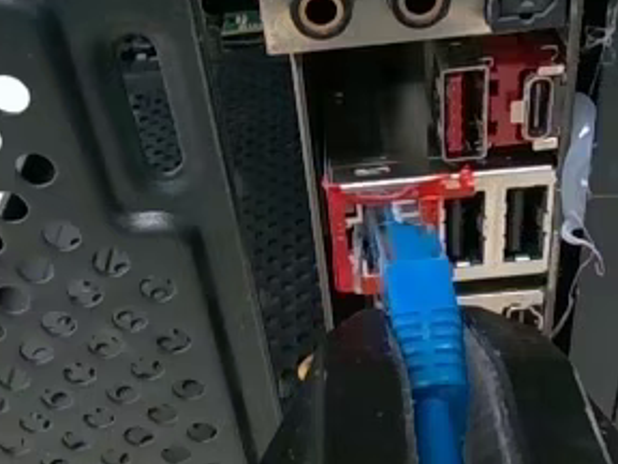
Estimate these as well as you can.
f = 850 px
Measure the straight-line distance from the spot at pixel (591, 123) to the red-framed port located at (380, 222).
a) 3.2 cm b) 1.9 cm
a
Is the separation between the red-framed port located at (380, 222) and the camera under 20 cm?
a) Yes b) No
a
What's the distance to the spot at pixel (445, 226) from the camera position?
a) 18.3 cm b) 12.5 cm
b
Tell me which of the spot at pixel (48, 422) and the spot at pixel (591, 123) is more distant from the lens.
a) the spot at pixel (48, 422) b) the spot at pixel (591, 123)
a
What is the direct line distance between the spot at pixel (346, 5) and the spot at pixel (3, 430)?
a) 5.8 cm b) 9.1 cm
b
How far away from the viewer does the spot at pixel (346, 5) sit?
a) 1.9 cm b) 5.7 cm c) 3.3 cm d) 10.0 cm
d
Which is nearer to us in this shot, the spot at pixel (50, 121) or the spot at pixel (3, 430)?
a) the spot at pixel (3, 430) b) the spot at pixel (50, 121)
b
